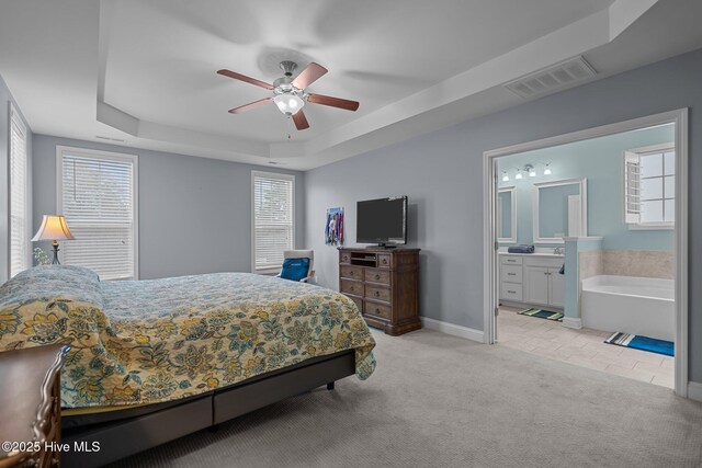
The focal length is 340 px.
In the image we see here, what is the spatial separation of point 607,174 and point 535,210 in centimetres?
113

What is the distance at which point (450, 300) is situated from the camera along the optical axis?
161 inches

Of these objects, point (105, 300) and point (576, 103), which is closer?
point (105, 300)

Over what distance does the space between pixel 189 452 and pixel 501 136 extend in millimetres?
3751

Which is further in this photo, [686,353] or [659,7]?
[686,353]

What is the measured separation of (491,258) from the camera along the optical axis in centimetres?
369

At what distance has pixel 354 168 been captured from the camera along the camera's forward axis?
5.45 m

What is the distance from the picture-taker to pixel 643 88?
8.70 ft

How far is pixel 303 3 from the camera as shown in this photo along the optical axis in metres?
2.26

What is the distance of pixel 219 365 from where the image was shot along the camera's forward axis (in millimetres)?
1955

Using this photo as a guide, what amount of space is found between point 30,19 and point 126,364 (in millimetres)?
2060

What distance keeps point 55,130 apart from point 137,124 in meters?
0.86

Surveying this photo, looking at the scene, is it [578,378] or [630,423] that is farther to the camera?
[578,378]

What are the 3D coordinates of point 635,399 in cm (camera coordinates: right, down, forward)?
(207, 121, 247)

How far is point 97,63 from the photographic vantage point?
255 centimetres

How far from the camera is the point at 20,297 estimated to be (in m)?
1.52

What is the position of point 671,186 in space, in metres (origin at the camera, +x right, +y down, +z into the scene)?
(4.21, -0.62, 4.46)

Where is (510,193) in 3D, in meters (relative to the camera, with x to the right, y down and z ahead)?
(2.87, -0.73, 6.10)

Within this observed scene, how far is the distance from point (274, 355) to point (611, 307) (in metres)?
4.16

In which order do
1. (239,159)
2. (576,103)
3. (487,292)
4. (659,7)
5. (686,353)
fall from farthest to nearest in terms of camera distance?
(239,159) > (487,292) > (576,103) > (686,353) > (659,7)

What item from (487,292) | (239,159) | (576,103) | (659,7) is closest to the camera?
(659,7)

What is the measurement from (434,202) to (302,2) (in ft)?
8.80

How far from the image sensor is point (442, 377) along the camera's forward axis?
2.87 metres
